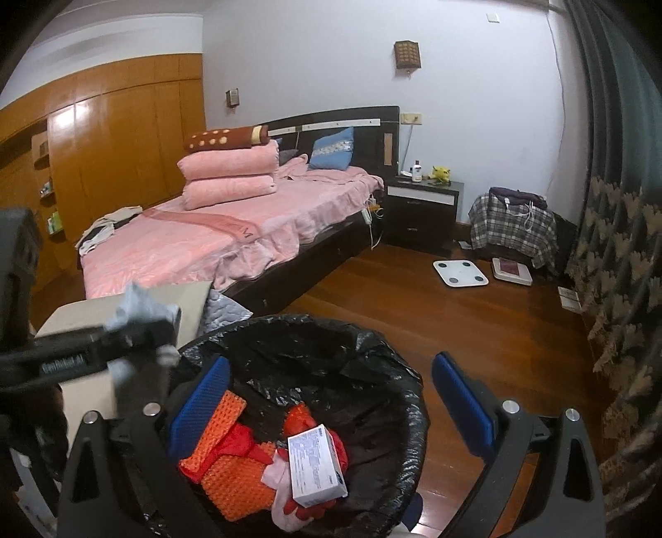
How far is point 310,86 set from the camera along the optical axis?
1846 mm

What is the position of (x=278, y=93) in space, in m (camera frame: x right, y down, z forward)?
(-0.545, -1.946, 2.057)

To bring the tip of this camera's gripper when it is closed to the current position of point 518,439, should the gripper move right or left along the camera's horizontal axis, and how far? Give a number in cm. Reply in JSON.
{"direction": "right", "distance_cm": 5.6}

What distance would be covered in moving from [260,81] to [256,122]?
51.2 centimetres

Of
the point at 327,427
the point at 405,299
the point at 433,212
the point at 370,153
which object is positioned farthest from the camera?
the point at 370,153

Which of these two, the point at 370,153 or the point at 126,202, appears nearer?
the point at 370,153

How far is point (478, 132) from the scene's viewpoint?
133.1 centimetres

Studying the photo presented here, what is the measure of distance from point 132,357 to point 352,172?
1839 mm

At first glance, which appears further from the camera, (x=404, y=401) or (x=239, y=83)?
(x=239, y=83)

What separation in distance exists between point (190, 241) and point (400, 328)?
93.9 cm

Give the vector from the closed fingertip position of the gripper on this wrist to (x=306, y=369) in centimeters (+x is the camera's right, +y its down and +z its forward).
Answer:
(-3.7, 9.1, 22.8)

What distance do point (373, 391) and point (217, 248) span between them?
0.802 metres

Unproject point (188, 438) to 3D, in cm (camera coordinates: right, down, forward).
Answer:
(-5.2, 5.6, 6.9)

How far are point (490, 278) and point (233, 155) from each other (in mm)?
1670

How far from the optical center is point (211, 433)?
26.3 centimetres

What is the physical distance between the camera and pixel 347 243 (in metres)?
1.523

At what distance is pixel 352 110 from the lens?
5.695 ft

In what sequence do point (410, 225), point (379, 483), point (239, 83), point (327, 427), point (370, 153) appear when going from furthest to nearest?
point (239, 83) → point (370, 153) → point (410, 225) → point (327, 427) → point (379, 483)

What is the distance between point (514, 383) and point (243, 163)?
1.670 m

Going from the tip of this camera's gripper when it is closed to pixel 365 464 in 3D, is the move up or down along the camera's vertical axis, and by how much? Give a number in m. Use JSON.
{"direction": "down", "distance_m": 0.161}

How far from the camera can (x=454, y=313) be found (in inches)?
43.52

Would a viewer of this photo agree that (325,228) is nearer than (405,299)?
No

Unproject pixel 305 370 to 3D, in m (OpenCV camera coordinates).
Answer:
(-0.038, 0.130, 0.360)

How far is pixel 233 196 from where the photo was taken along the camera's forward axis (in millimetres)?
1344

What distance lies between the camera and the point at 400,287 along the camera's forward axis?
132.6cm

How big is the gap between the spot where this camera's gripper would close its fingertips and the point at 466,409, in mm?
73

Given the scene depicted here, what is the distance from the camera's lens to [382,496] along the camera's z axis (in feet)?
0.486
